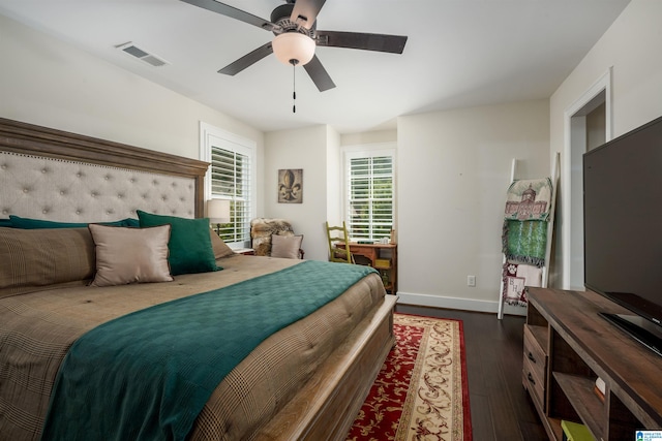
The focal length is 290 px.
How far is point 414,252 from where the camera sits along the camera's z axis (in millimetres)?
3848

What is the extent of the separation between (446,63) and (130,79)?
9.35 feet

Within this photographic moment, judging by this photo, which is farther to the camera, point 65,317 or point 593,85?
point 593,85

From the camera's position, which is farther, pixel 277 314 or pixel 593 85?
pixel 593 85

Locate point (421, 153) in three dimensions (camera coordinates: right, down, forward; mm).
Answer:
(1173, -872, 3797)

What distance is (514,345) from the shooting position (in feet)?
8.53

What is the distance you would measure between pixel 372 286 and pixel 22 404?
1.84m

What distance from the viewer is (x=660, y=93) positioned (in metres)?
1.56

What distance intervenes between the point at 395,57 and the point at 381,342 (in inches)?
89.9

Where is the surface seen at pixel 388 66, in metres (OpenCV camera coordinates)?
(0.51, -1.37, 2.61)

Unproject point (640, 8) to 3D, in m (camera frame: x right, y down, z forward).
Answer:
(1.83, -1.26, 1.73)

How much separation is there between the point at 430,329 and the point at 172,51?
341cm

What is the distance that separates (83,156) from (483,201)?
156 inches

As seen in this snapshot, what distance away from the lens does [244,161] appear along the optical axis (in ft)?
14.0

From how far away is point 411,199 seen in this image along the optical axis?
3.85m

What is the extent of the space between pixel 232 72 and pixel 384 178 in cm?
286

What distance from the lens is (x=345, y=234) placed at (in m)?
3.99

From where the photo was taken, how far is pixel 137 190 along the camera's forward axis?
2674 mm

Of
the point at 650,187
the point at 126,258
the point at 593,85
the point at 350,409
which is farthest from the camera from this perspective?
the point at 593,85

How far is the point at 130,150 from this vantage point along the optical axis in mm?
2580

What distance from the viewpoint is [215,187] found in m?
3.72

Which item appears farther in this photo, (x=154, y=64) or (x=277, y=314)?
(x=154, y=64)

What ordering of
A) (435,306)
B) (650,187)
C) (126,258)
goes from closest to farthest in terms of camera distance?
(650,187) → (126,258) → (435,306)
